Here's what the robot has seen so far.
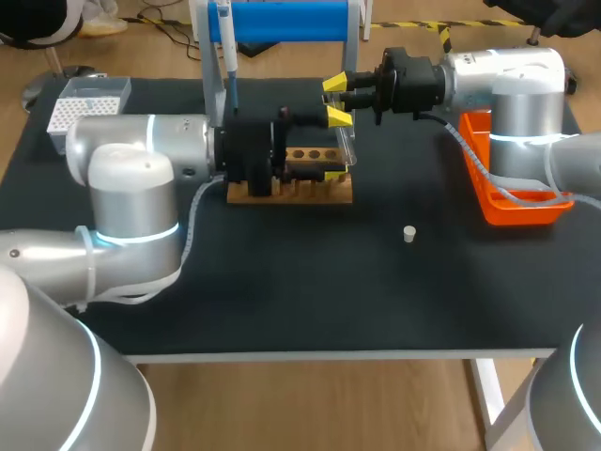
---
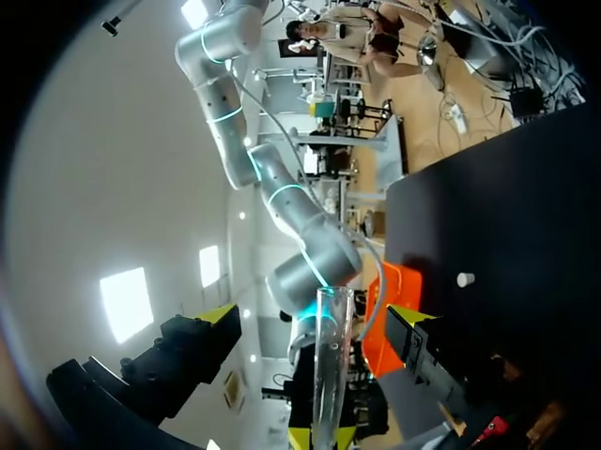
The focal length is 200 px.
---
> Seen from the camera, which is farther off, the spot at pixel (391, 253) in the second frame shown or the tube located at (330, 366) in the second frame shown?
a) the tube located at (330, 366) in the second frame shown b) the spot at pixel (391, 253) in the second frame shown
b) the spot at pixel (391, 253) in the second frame shown
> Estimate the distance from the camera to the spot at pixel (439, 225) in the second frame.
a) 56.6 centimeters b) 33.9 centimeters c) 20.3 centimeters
b) 33.9 centimeters
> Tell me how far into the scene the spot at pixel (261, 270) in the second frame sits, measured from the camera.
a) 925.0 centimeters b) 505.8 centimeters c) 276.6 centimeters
b) 505.8 centimeters
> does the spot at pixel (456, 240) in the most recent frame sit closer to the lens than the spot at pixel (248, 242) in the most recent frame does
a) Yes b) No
a) Yes
